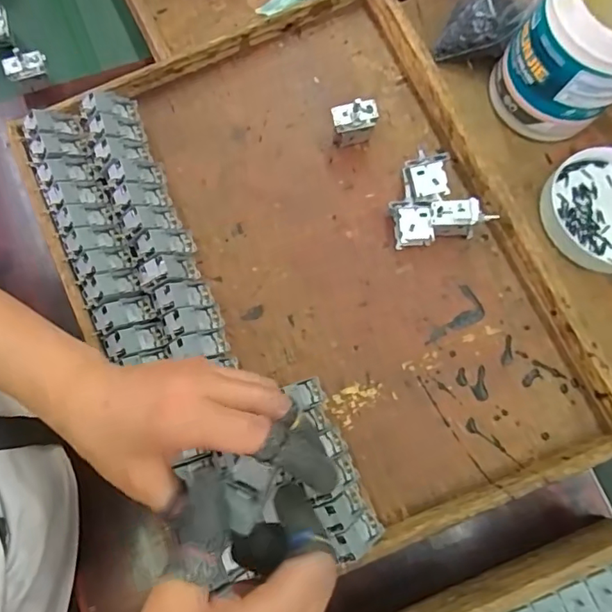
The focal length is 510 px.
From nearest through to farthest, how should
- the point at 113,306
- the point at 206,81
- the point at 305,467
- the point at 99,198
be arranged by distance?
the point at 305,467 < the point at 113,306 < the point at 99,198 < the point at 206,81

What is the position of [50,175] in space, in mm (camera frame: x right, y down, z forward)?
(-232, -117, 438)

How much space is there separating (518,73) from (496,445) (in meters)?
0.341

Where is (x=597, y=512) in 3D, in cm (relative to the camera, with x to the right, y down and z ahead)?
(26.7, 19.4, 50.4)

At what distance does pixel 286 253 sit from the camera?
0.493 metres

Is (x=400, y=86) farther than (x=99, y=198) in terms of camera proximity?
Yes

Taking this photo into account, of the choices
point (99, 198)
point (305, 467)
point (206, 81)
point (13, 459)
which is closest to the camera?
point (305, 467)

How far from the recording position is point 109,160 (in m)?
0.442

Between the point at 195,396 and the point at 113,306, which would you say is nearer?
the point at 195,396

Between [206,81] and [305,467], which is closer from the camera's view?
[305,467]

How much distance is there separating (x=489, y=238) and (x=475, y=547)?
0.942 feet

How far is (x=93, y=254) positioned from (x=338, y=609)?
384 millimetres

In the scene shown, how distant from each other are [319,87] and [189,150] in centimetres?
14.5

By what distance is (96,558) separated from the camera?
444 mm

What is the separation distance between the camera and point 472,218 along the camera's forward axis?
46.2 cm

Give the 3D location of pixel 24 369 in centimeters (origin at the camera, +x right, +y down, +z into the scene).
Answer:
(-16.8, 3.7, 28.2)

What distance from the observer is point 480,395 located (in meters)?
0.471

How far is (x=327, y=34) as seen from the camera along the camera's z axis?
533 millimetres

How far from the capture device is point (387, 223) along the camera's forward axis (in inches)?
19.60

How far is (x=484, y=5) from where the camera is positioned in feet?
1.722

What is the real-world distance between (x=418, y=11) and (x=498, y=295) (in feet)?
1.058

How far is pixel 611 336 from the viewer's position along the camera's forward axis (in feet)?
1.683

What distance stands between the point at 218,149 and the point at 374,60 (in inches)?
6.99
